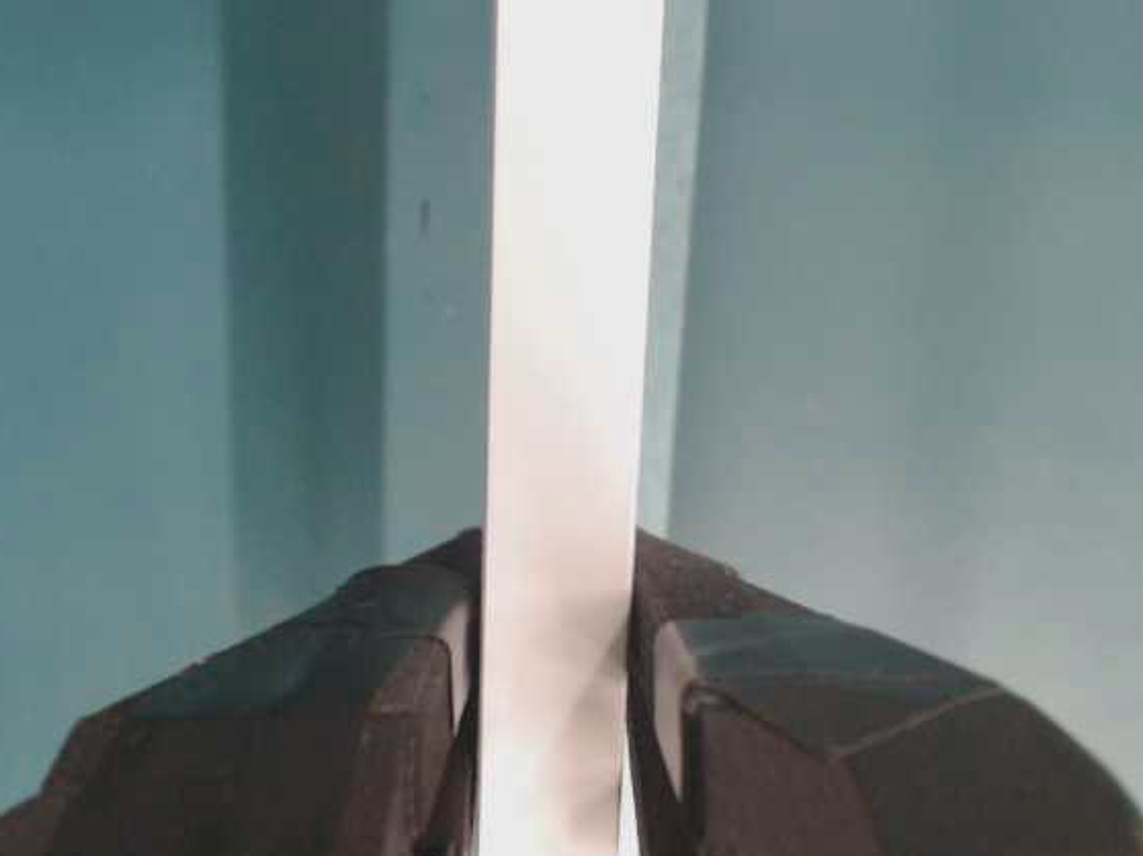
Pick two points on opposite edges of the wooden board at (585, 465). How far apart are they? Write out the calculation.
True span ~ 1.4 cm
Edge pixels: (489, 464), (641, 467)
Apparent span = sqrt((641 - 489)**2 + (467 - 464)**2) = 152 px
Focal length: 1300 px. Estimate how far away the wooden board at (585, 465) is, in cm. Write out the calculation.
Distance = focal length * true span / apparent span = 1300 * 1.4 / 152 = 12.0 cm
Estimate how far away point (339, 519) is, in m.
0.277
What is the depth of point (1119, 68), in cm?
25.6
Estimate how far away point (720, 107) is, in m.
0.259
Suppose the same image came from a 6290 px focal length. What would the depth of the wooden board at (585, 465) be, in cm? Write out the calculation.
Distance = focal length * true span / apparent span = 6290 * 1.4 / 152 = 57.9 cm
